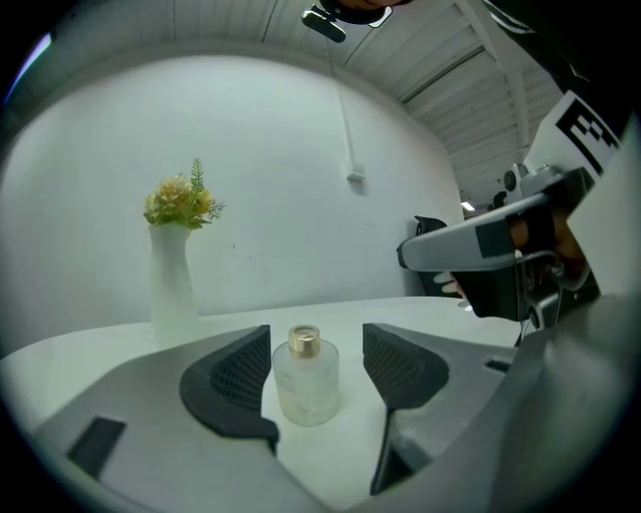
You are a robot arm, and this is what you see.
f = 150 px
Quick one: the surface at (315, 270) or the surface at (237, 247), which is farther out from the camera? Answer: surface at (315, 270)
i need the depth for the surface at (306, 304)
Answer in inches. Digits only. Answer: 21.3
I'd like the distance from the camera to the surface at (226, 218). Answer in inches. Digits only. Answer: 17.1
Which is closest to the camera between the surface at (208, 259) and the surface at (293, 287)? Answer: surface at (208, 259)
